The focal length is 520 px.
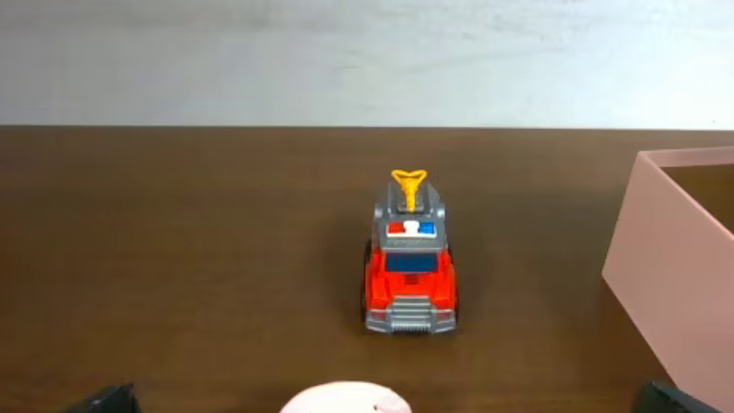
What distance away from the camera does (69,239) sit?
1.473ft

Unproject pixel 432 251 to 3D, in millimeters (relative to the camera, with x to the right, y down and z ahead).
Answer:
(40, 28, 311)

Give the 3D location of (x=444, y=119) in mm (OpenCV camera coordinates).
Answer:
(94, -104, 626)

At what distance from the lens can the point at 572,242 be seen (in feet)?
1.380

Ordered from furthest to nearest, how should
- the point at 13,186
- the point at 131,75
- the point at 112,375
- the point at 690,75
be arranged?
the point at 131,75 → the point at 690,75 → the point at 13,186 → the point at 112,375

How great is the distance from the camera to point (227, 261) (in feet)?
1.362

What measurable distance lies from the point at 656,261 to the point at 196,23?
0.520 meters

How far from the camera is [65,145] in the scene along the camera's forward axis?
61.3cm

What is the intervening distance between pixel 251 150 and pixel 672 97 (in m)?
0.490

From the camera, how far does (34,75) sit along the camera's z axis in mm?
637

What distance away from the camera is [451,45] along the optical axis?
0.580m

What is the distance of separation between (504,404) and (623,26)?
454 millimetres

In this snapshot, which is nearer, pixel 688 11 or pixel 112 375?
pixel 112 375

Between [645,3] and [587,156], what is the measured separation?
17.2cm

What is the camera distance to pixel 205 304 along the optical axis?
0.372m

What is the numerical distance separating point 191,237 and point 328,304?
0.151m

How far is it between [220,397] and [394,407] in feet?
0.369

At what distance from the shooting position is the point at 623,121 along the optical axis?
60.8 cm

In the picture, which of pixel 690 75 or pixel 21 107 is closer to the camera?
pixel 690 75

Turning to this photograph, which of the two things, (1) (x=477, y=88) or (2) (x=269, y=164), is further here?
(1) (x=477, y=88)

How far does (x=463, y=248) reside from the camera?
0.420m

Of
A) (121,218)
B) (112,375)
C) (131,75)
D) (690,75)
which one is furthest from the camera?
(131,75)

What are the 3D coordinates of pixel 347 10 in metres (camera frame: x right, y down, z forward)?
(-0.021, -0.213, 0.570)
